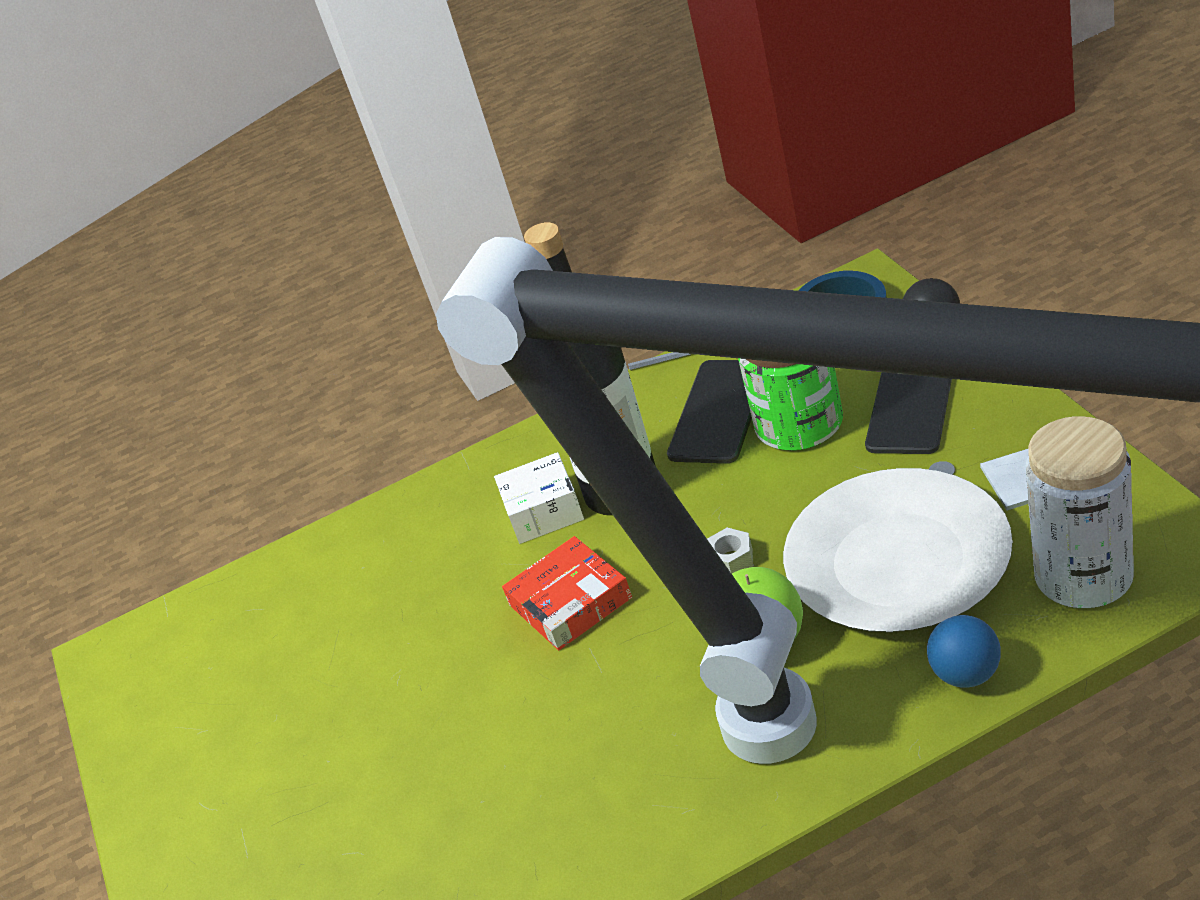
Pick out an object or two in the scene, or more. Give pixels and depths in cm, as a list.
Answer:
- phone [713, 416]: 154.2 cm
- ball [963, 651]: 119.6 cm

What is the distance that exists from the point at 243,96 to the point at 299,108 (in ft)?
0.461

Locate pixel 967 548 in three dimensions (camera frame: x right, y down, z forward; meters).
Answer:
(0.316, 0.085, 1.334)

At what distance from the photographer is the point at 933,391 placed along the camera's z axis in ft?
4.893

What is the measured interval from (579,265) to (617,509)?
2.041m

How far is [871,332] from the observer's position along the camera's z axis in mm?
925

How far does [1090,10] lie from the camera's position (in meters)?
3.233

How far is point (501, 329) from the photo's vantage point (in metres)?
0.998

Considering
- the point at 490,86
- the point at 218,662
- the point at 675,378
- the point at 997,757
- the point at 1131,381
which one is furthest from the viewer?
the point at 490,86

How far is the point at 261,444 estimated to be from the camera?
2899 mm

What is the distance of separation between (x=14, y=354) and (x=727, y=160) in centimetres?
159.0

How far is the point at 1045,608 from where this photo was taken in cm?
127.2

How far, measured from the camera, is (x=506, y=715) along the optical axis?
1.325m

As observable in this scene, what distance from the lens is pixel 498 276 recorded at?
3.285 feet

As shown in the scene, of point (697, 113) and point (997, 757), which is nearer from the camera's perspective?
point (997, 757)

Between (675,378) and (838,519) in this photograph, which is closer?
(838,519)

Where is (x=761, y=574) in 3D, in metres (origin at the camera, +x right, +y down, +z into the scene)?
(0.133, 0.103, 1.280)

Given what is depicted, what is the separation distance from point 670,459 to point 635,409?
105mm
